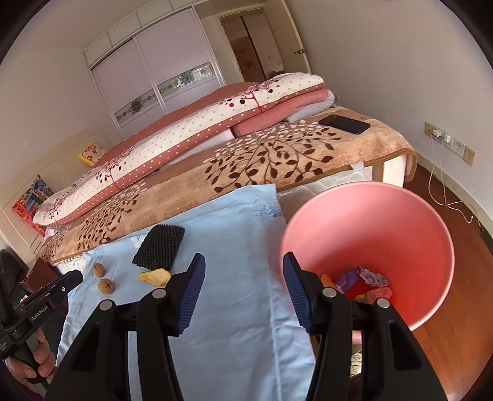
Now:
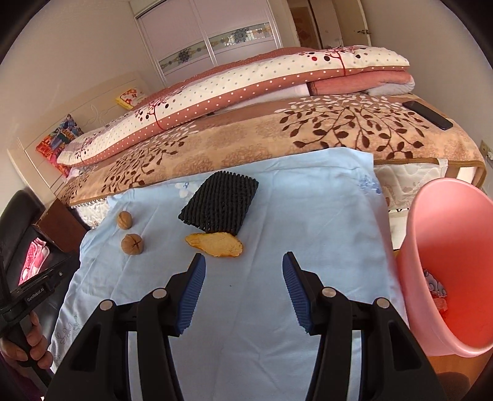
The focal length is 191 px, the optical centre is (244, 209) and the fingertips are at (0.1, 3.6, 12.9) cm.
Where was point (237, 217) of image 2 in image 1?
[169, 256]
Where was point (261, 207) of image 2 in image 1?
[187, 247]
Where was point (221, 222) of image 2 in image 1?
[158, 261]
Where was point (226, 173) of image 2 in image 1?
[161, 225]
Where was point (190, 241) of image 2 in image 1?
[141, 277]
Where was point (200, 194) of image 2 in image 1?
[144, 244]
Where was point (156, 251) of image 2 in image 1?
[123, 288]
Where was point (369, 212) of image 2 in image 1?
[261, 235]
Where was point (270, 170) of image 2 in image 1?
[193, 217]
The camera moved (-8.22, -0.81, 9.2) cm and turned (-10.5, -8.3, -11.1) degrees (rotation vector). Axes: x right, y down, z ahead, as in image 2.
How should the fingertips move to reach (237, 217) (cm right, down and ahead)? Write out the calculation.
In image 1: (169, 256)
Lens distortion: too large to triangulate
Depth by eye ≈ 23.1 cm
Right of the camera = (x - centre x) · depth / focal length = (237 - 244) · 23.1 / 191 = -0.8 cm
Down from the camera = (y - centre y) · depth / focal length = (217 - 209) · 23.1 / 191 = 1.0 cm
From the fingertips = (right, down, depth) - fingertips = (-0.8, 1.0, 23.1) - (0.1, 3.6, 12.9) = (-0.9, -2.6, 10.2) cm
Would the fingertips close on that exact spot? no
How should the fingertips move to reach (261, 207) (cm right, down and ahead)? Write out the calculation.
In image 1: (187, 247)
Lens distortion: too large to triangulate
Depth by eye ≈ 25.1 cm
Right of the camera = (x - centre x) · depth / focal length = (261 - 244) · 25.1 / 191 = 2.2 cm
Down from the camera = (y - centre y) · depth / focal length = (207 - 209) · 25.1 / 191 = -0.3 cm
From the fingertips = (right, down, depth) - fingertips = (2.2, -0.3, 25.1) - (0.1, 3.6, 12.9) = (2.1, -3.9, 12.2) cm
Would the fingertips close on that exact spot? no
